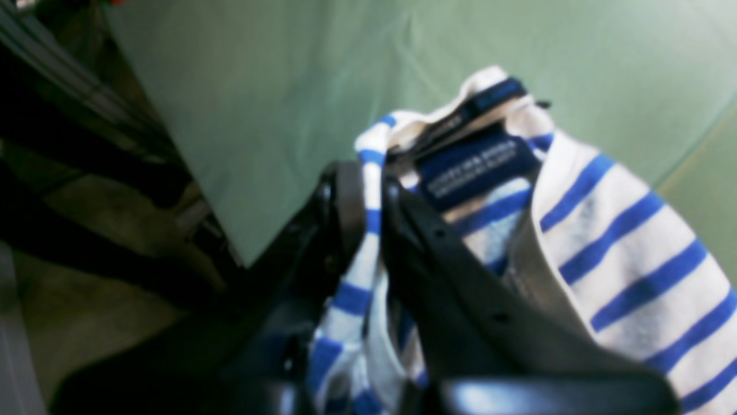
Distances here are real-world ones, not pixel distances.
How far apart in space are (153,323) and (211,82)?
1.022m

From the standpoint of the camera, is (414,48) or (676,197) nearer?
(676,197)

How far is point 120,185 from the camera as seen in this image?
1191mm

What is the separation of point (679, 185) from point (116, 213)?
1483mm

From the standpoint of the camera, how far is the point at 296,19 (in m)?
0.313

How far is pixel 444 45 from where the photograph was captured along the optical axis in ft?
0.892

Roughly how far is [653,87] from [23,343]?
176.2 centimetres

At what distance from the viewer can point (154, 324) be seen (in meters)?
1.017

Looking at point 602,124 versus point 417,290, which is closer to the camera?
point 417,290

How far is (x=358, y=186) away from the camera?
0.102 metres

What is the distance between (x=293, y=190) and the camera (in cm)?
25.4

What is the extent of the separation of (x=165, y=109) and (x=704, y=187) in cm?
44.1

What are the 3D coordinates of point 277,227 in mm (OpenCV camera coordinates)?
(-72, 16, 248)

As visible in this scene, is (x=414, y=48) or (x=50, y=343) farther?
(x=50, y=343)

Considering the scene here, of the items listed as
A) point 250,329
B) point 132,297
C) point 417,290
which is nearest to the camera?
point 250,329

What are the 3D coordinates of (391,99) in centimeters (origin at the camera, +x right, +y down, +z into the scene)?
(1.9, -9.1, 26.4)

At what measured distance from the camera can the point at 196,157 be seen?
287 mm

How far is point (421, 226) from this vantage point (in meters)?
0.084

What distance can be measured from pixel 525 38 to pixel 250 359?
30.4cm

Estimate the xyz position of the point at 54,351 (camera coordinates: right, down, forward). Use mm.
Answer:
(-1069, 487, 1053)

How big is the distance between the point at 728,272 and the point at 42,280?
172.2cm

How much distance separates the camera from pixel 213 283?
101.0cm

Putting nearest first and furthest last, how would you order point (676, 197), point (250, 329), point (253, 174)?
point (250, 329) → point (676, 197) → point (253, 174)
